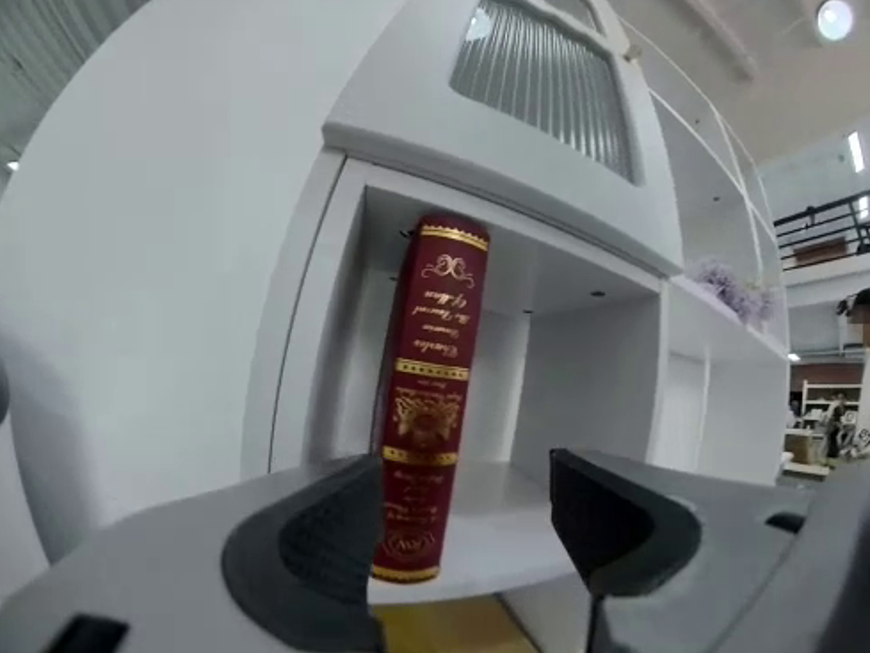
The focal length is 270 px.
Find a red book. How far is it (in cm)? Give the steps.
Pixel: (445, 267)
Opposite edges: (386, 393), (465, 404)
Apparent size = sqrt((465 - 386)^2 + (404 - 393)^2) = 80 px
Physical size ≈ 4.3 cm
Depth = focal length * physical size / apparent size = 270 * 4.3 / 80 = 14.5 cm
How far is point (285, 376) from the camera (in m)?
0.11
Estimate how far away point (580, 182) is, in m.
0.17
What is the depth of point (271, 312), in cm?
11.4
